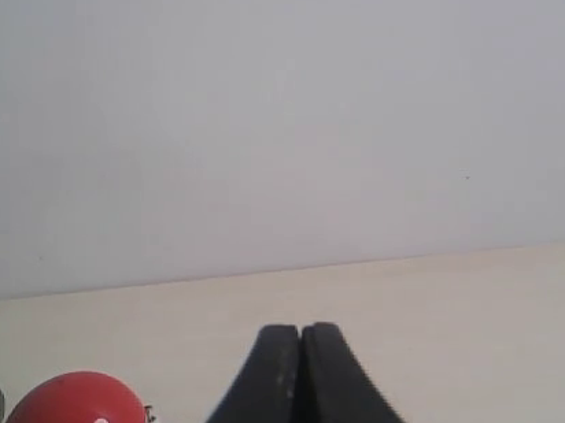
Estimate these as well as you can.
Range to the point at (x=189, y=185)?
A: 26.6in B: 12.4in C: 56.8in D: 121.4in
A

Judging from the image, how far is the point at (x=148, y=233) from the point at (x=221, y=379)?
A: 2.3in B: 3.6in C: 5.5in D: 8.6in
D

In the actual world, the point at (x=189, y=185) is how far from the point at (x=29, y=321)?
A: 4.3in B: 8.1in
B

